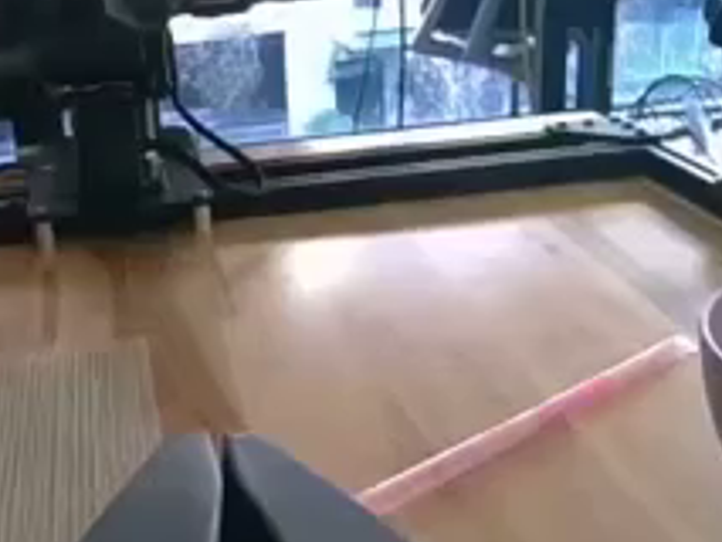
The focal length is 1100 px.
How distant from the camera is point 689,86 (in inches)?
149.55

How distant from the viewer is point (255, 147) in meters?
0.88

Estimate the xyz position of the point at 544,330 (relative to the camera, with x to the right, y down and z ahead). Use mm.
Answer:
(88, 30, 590)

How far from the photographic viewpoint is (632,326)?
589mm

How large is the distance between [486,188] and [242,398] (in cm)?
35.0

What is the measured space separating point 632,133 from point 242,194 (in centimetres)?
28.8

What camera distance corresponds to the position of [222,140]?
32.85 inches

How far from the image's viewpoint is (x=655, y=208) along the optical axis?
2.523 ft

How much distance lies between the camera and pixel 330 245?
712mm

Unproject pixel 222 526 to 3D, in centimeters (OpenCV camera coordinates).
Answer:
(-1.1, 2.0, 8.4)

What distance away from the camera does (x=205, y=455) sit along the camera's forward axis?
3.89 inches

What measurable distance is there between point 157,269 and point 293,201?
13.9 cm

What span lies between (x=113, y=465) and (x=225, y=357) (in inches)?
4.59

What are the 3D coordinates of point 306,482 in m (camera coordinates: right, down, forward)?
(-0.005, 0.018, 0.094)

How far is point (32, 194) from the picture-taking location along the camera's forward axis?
73.5 cm

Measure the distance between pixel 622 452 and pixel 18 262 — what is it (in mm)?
402

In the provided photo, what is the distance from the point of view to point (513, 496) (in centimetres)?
43.9

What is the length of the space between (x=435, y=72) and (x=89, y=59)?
9.526 ft
